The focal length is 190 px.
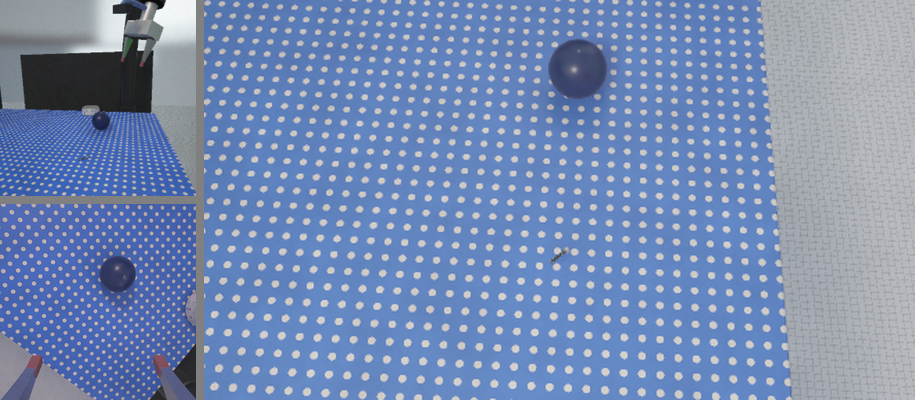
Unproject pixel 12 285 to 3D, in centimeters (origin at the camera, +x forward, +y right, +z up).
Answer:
(34.1, -15.6, 2.9)

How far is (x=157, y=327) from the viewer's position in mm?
411

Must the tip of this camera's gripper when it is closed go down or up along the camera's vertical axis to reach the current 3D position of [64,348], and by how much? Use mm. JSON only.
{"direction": "down", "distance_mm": 49}

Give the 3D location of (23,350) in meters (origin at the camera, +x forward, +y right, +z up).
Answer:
(1.217, -0.484, -0.315)

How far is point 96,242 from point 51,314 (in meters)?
0.164

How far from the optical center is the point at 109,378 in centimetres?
40.2

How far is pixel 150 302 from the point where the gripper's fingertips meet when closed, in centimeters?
28.4

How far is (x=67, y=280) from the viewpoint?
35.9cm

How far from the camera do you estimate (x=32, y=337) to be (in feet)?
1.178

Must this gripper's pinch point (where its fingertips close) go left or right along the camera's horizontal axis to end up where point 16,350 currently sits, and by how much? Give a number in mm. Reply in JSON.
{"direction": "left", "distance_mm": 525}

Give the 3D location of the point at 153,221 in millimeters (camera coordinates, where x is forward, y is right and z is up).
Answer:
(381, 114, 165)

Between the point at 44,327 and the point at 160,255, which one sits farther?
the point at 160,255

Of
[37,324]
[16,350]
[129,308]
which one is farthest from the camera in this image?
[16,350]

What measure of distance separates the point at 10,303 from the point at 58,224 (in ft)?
0.555

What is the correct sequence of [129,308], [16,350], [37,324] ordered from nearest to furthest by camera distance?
[37,324], [129,308], [16,350]

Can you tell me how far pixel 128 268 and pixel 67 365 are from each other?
227 mm

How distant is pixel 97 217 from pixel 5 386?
1272mm

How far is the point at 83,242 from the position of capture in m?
0.358

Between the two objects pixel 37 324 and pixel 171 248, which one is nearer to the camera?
pixel 37 324

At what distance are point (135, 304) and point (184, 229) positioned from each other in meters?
0.190

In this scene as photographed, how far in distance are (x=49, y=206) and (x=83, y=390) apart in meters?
0.366

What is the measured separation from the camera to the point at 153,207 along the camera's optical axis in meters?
0.377

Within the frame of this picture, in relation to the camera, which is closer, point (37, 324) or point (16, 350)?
point (37, 324)

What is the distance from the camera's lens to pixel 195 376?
672 millimetres

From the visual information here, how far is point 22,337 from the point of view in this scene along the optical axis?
1.165 ft

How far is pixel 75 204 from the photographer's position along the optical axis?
13.64 inches

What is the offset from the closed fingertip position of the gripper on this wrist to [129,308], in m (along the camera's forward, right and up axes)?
(0.249, 0.066, 0.031)
